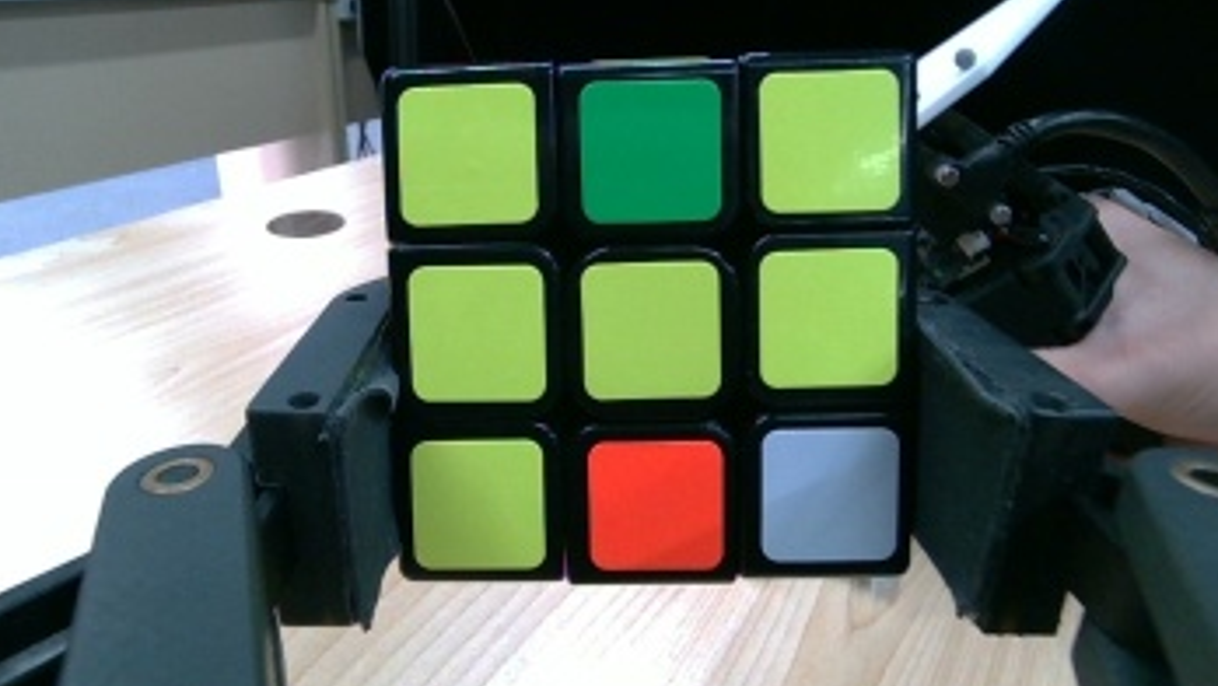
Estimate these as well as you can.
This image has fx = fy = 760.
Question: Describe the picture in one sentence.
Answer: A black gripper holds a scrambled puzzle cube above a light wooden table, with part of a person's hand or arm visible at the right.

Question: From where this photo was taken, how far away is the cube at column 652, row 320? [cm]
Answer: 8.6 centimetres.

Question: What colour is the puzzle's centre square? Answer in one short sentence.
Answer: The centre square is yellow-green.

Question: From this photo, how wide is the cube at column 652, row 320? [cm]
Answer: 5.9 centimetres.

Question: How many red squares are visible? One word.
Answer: One

